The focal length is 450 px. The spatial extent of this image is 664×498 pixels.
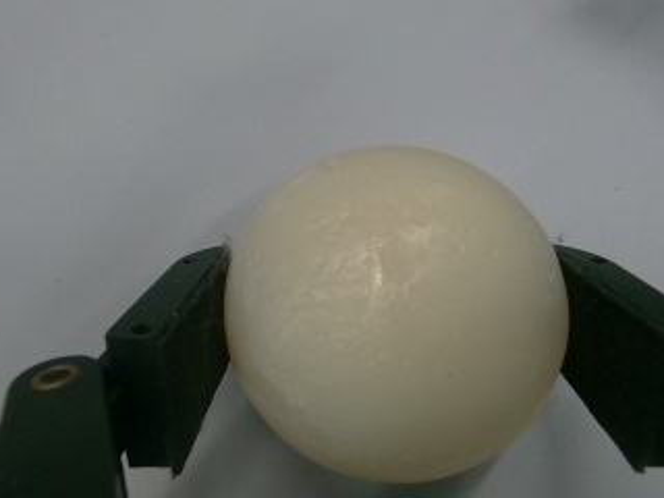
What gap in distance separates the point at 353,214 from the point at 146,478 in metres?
0.07

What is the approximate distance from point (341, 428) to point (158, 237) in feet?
0.26

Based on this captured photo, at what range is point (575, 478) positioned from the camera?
100 millimetres

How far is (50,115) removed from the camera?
14.2 cm

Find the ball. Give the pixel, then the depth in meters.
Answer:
(397,312), 0.071 meters

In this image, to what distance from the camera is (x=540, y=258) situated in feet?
0.26

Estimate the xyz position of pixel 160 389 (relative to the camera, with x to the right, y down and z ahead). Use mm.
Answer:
(-25, 21, 66)

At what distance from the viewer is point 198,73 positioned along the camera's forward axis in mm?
148

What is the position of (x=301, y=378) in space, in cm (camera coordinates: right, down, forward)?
(-0.5, 2.1, 7.2)

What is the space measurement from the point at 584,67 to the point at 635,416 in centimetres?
12.3

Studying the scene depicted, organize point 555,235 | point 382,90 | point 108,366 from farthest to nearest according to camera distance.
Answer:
point 382,90 > point 555,235 > point 108,366

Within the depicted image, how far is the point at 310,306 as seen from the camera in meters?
0.07

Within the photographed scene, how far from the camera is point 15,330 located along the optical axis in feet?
0.38

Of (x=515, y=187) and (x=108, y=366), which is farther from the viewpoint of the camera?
(x=515, y=187)

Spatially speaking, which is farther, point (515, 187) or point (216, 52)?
point (216, 52)

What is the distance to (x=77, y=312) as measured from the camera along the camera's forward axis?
116 mm

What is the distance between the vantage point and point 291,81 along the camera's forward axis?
147mm

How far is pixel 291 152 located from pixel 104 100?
0.208 feet
